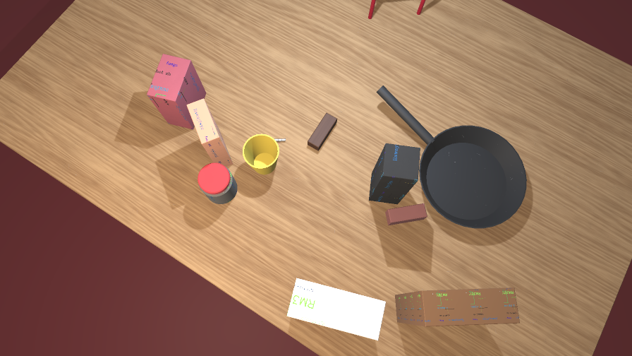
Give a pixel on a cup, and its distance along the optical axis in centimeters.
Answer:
[261,153], 102.2 centimeters

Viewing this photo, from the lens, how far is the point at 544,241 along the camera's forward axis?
979 mm

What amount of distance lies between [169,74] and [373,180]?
487mm

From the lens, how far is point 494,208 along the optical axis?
0.99m

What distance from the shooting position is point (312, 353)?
1.56 m

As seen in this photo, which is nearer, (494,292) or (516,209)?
(494,292)

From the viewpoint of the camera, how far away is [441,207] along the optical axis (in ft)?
3.26

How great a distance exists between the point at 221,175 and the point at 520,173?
2.175 ft

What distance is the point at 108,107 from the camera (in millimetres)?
1053

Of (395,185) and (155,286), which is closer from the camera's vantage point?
(395,185)

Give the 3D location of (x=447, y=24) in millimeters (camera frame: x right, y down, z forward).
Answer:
(342, -399, 1137)

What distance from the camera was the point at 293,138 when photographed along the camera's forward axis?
1.04m

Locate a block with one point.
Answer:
(321, 131)

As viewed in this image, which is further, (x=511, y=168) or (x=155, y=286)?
(x=155, y=286)

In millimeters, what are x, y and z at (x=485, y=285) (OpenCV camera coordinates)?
(368, 232, 949)

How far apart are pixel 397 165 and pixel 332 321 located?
0.30 metres

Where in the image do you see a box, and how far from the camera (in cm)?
[458,307], 70.9 cm

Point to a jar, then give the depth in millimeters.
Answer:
(217, 183), 906 millimeters

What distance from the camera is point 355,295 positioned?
0.74 metres

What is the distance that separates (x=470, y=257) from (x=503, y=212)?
4.82 inches

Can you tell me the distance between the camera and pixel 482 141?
1.03m
